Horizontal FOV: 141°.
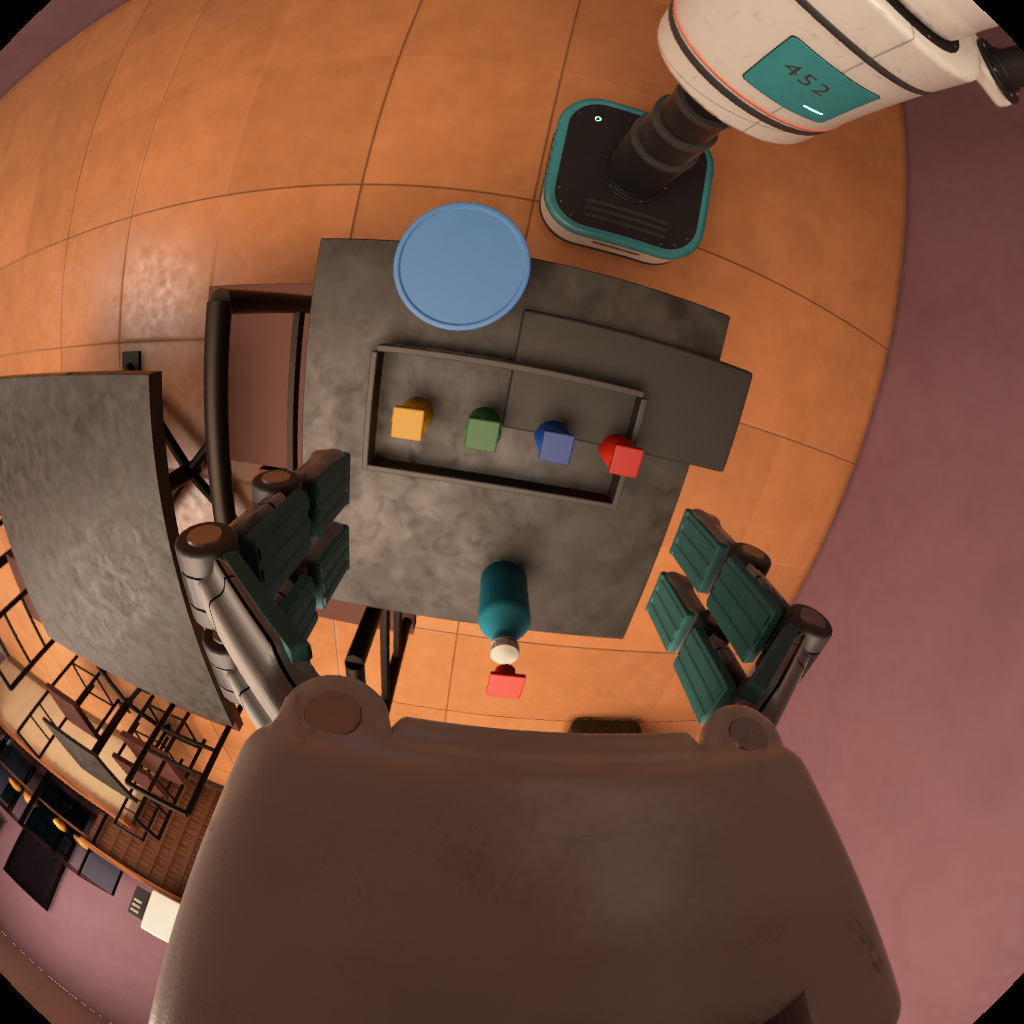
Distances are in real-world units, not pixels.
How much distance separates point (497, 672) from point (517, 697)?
0.135ft

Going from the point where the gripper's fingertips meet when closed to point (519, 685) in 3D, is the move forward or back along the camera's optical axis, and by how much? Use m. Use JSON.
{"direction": "forward", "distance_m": 0.242}

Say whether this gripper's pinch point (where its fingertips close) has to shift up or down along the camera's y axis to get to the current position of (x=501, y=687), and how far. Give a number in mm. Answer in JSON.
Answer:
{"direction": "down", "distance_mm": 166}

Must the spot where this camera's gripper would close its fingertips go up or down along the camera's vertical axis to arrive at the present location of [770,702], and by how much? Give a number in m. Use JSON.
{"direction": "down", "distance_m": 0.027}

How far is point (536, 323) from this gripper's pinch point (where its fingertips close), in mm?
349

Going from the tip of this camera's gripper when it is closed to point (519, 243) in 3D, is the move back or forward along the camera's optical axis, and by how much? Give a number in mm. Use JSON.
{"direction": "forward", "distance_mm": 194}

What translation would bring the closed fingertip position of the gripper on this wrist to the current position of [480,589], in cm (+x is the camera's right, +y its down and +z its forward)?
(-4.1, 9.1, 38.2)

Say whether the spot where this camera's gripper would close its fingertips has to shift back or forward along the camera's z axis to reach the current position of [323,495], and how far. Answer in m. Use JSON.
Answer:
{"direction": "back", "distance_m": 0.034}

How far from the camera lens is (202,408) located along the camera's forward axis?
1248 mm

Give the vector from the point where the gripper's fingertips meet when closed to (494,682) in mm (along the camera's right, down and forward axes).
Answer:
(-18, 159, 240)

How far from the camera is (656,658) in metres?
1.815

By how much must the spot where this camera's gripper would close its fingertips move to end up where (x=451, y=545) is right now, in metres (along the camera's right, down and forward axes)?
(-0.081, 0.035, 0.398)

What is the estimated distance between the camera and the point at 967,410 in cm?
79.7

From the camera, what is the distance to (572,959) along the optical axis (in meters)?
0.022

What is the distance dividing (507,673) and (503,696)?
0.107 feet

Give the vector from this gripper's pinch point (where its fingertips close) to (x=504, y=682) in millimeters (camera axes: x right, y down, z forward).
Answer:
(-8, 159, 240)

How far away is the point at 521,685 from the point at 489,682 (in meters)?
0.032

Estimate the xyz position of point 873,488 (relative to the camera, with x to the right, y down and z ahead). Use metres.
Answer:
(1.533, -0.100, 1.289)

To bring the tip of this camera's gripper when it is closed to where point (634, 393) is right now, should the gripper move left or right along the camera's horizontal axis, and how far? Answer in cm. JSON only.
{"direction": "right", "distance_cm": 13.6}

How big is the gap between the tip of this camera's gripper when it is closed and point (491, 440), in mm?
294
